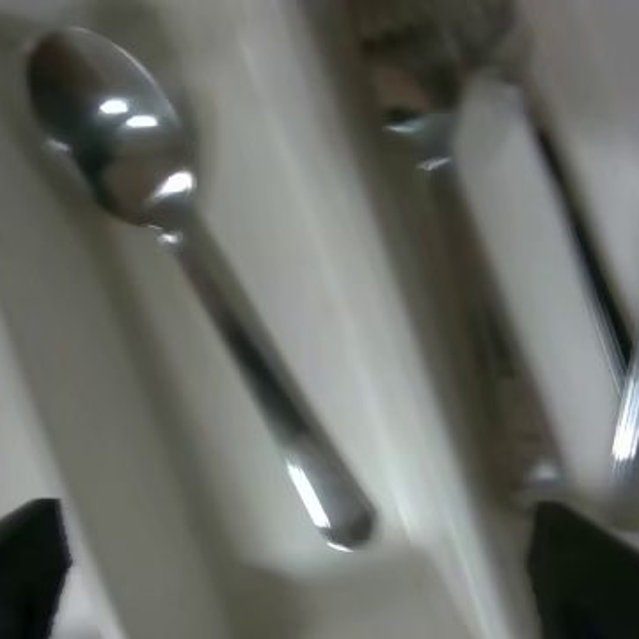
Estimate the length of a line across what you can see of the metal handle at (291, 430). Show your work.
True size ≈ 12.6 cm
Endpoints: (173, 234), (361, 545)
Apparent size = √((361 − 173)² + (545 − 234)²) = 363 px
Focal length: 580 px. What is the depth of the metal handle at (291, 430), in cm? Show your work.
Depth = focal length × true size ÷ apparent size = 580 × 12.6 ÷ 363 = 20.1 cm
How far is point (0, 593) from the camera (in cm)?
7.5
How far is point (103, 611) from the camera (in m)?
0.163
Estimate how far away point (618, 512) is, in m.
0.186
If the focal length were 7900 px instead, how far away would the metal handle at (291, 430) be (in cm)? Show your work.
Depth = focal length × true size ÷ apparent size = 7900 × 12.6 ÷ 363 = 274.2 cm
